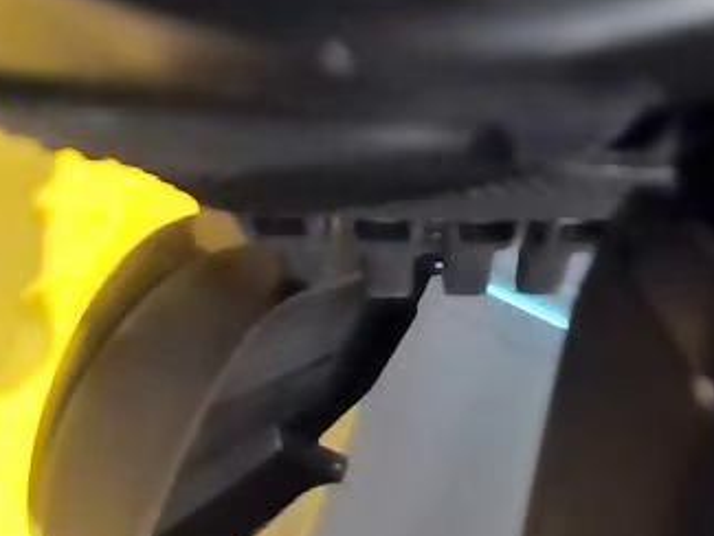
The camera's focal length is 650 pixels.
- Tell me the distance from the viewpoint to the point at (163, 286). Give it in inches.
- 8.9in.
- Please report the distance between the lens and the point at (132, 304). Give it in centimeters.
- 22.8cm.
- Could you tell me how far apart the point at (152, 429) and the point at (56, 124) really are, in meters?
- 0.159m.
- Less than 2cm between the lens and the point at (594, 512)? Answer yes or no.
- No.
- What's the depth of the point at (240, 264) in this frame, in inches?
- 8.7in.
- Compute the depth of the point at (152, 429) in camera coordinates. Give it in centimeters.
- 20.6cm.
